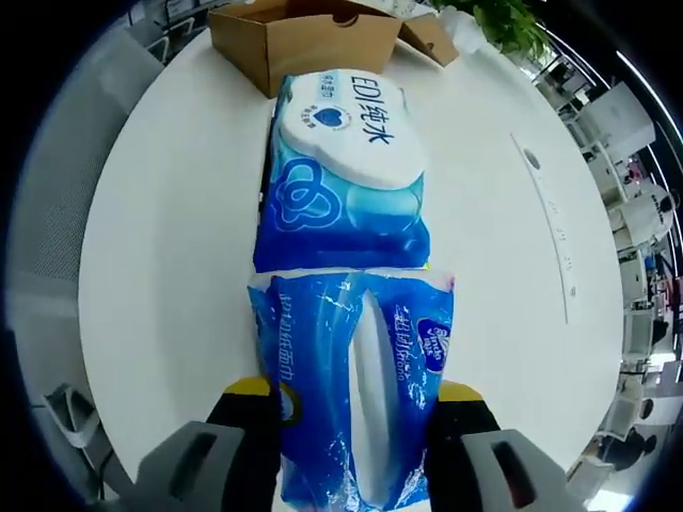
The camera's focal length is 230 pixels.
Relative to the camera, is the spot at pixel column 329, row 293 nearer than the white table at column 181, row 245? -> yep
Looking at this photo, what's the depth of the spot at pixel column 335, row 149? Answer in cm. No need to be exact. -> 9 cm
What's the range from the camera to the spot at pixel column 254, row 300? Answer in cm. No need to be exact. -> 9 cm
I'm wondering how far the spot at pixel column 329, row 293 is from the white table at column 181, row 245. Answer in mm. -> 130 mm
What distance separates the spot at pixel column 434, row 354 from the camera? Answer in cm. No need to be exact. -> 8 cm
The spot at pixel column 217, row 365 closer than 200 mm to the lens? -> yep
